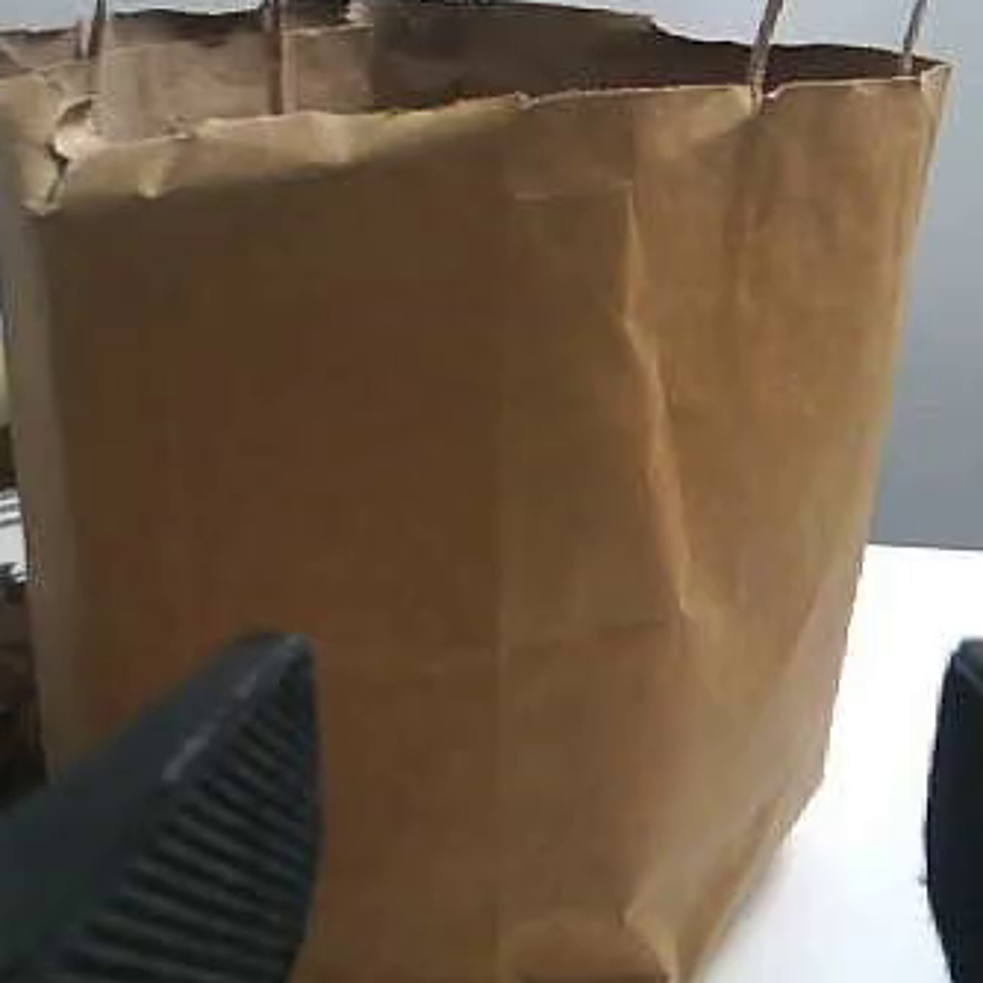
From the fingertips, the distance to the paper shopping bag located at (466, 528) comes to 7in.
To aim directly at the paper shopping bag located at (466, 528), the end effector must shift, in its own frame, down.
